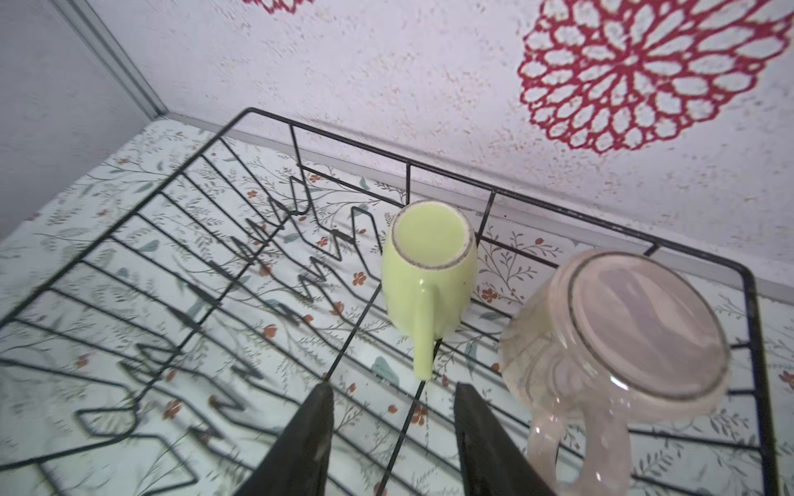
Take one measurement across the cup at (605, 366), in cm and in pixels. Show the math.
Physical size ≈ 13.8 cm
Opposite edges: (527, 441), (691, 286)
Size in the image = sqrt((691 - 527)^2 + (441 - 286)^2) = 226 px
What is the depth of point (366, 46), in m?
0.31
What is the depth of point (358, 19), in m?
0.29
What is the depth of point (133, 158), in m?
0.47
